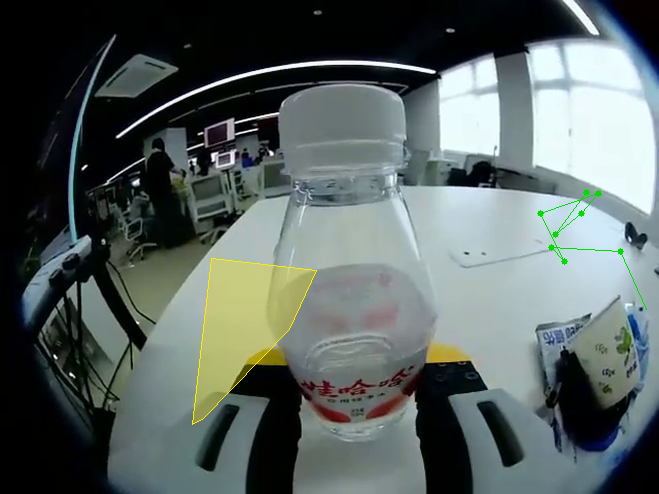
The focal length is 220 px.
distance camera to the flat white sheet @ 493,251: 0.33 metres.
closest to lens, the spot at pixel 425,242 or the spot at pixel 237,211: The spot at pixel 425,242.
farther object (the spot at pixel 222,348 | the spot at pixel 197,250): The spot at pixel 197,250.
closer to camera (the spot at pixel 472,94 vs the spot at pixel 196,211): The spot at pixel 196,211.
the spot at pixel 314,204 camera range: 0.06 metres.
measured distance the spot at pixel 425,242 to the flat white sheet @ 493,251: 0.13 metres.
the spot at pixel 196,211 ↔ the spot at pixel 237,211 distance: 0.82 metres.
